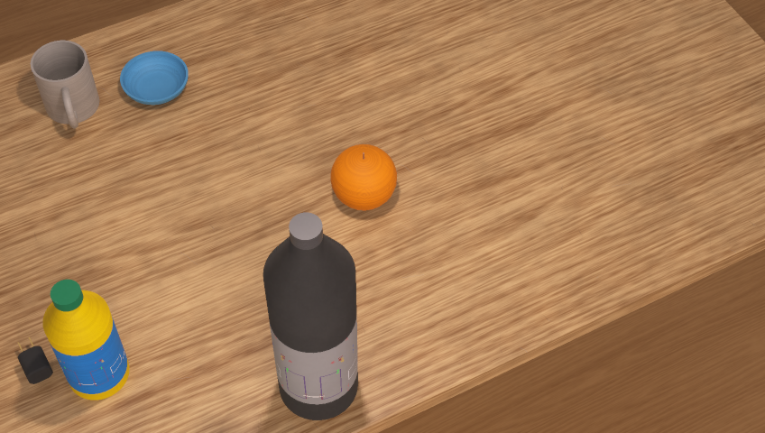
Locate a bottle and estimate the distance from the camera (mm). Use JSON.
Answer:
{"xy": [85, 341], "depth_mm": 1187}

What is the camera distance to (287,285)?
1.076m

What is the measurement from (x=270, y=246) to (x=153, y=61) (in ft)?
1.089

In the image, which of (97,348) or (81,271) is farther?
(81,271)

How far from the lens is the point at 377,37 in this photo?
5.249 feet

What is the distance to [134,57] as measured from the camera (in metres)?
1.543

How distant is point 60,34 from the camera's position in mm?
2588

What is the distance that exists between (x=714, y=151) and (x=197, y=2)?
731 millimetres

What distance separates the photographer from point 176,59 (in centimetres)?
154.5

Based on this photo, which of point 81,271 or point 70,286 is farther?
point 81,271

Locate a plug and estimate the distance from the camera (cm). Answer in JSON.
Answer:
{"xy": [34, 363], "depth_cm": 128.2}

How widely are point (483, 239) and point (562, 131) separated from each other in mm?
201

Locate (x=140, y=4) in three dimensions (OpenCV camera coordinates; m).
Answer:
(-0.547, -0.478, 2.642)

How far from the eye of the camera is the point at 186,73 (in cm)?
152.7

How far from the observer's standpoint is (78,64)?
151.0cm

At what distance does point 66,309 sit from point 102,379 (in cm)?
12.3

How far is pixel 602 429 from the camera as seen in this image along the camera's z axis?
6.750ft

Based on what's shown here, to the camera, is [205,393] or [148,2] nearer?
[205,393]

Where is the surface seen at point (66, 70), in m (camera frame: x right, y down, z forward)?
(-0.412, -0.190, 1.522)
